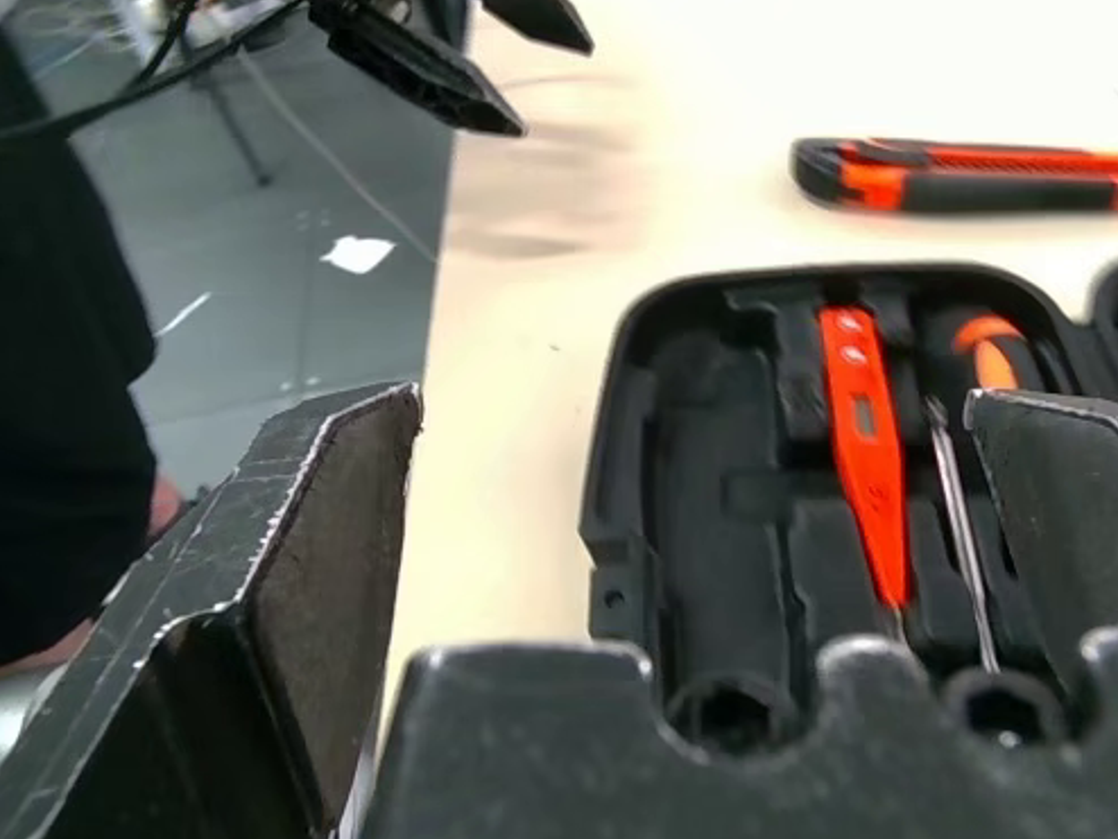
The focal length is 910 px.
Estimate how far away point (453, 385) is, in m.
0.31
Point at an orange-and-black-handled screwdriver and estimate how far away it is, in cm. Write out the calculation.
Position in the image: (861, 396)
Opposite edges: (835, 462), (900, 453)
Apparent size = sqrt((900 - 835)**2 + (462 - 453)**2) = 66 px
Actual size ~ 1.9 cm
Depth = focal length * actual size / apparent size = 910 * 1.9 / 66 = 26.2 cm
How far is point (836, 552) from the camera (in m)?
0.23
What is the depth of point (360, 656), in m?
0.08
